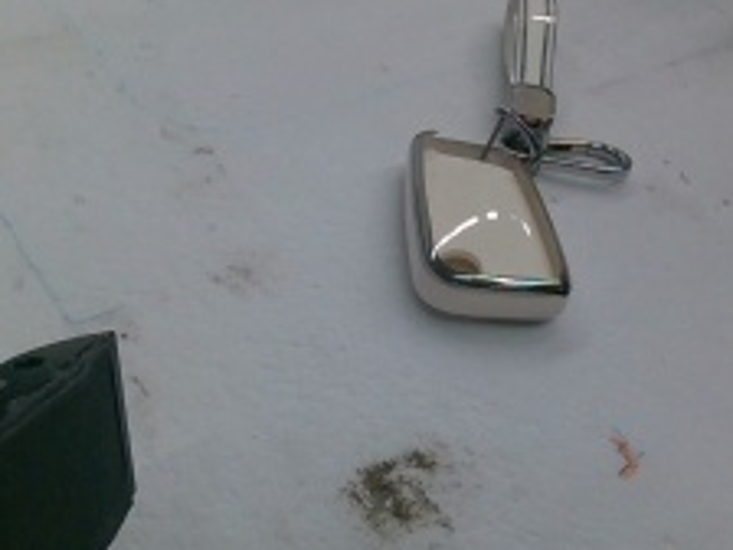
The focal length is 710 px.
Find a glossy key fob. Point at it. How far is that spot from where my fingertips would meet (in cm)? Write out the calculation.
Where the fingertips would meet: at (456, 371), depth ≈ 11.4 cm
Glossy key fob: at (489, 273), depth ≈ 18.2 cm
Forward = object depth - fingertip depth = 18.2 - 11.4 = 6.8 cm
Right of the fingertips ≈ 1.4 cm
Down from the fingertips ≈ -2.0 cm
Distance = √(forward² + right² + down²) = √(6.8² + 1.4² + (-2.0)²) = 7.2 cm
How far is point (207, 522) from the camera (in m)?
0.144
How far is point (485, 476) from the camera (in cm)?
16.0
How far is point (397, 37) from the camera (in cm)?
28.7
